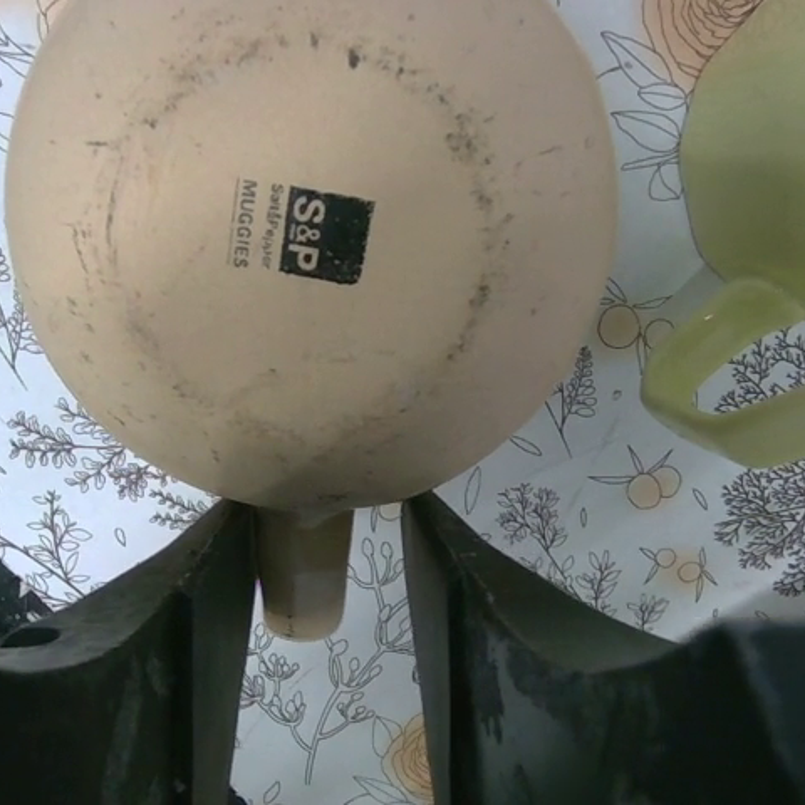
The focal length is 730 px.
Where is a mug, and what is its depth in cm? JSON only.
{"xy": [314, 180], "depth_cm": 8.9}
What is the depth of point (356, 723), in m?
0.224
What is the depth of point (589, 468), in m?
0.197
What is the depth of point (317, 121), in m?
0.087
